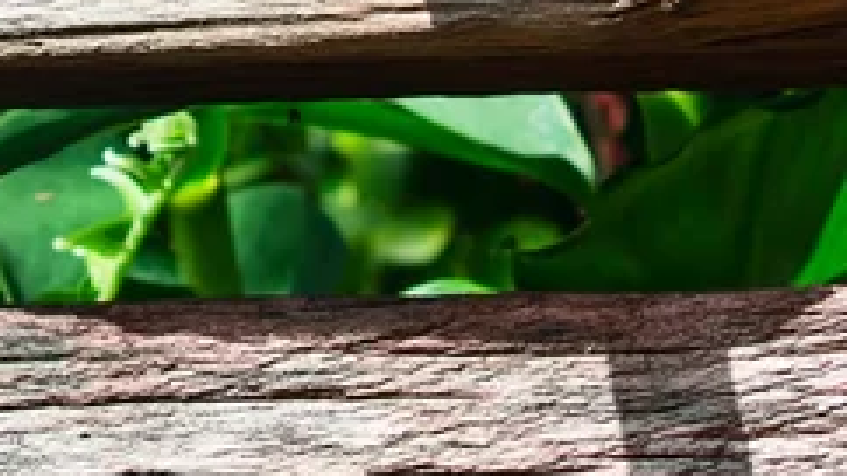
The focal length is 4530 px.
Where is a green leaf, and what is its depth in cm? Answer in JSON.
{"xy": [477, 134], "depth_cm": 112.8}
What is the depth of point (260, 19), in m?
0.866
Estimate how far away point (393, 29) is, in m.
0.858
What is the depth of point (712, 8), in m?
0.845
